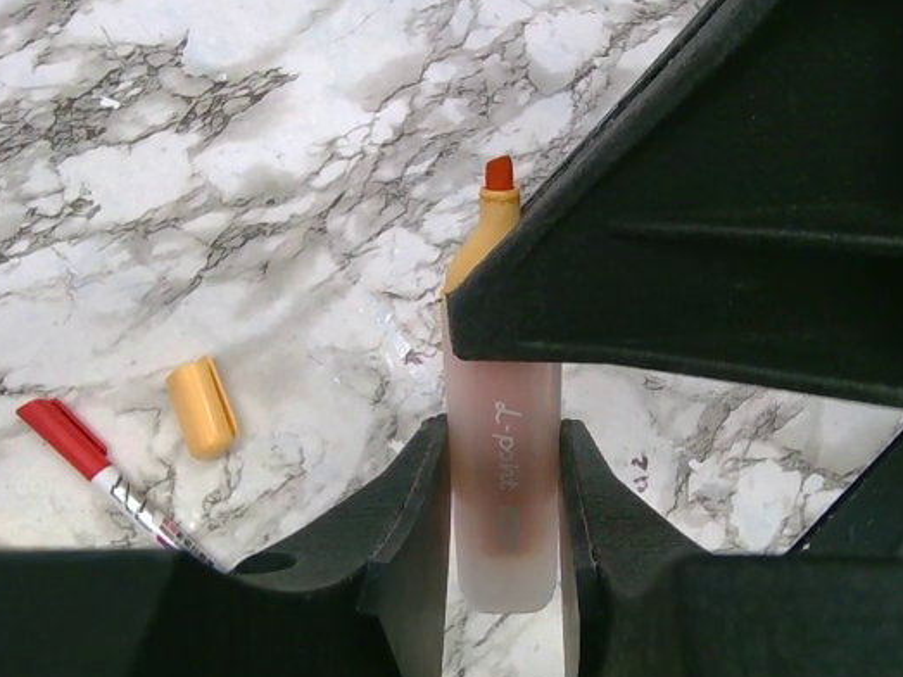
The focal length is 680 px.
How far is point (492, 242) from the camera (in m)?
0.123
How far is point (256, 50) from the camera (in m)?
0.367
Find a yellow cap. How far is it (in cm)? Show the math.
Position in the image: (209, 427)
Edge pixels: (185, 364), (220, 454)
Span in pixels = sqrt((220 - 185)^2 + (454 - 364)^2) = 97 px
Real span: about 4.2 cm
Distance = focal length * real span / span in pixels = 680 * 4.2 / 97 = 29.4 cm
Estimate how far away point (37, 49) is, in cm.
33.1
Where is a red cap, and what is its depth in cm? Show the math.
Position in the image: (56, 423)
Edge pixels: (31, 400), (103, 468)
Span in pixels = sqrt((103 - 31)^2 + (468 - 400)^2) = 99 px
Real span: about 4.0 cm
Distance = focal length * real span / span in pixels = 680 * 4.0 / 99 = 27.5 cm
